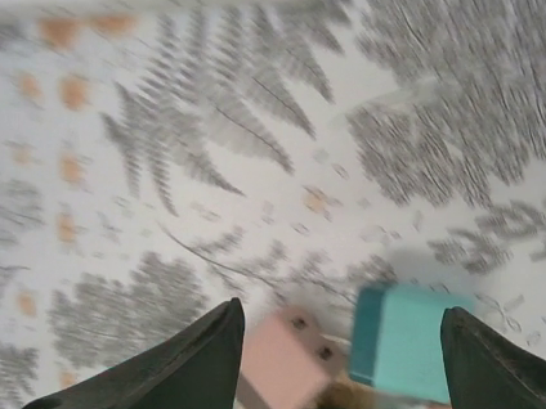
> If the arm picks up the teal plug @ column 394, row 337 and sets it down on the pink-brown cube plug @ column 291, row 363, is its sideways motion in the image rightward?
no
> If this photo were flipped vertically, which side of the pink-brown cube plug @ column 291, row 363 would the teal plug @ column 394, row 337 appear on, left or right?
right
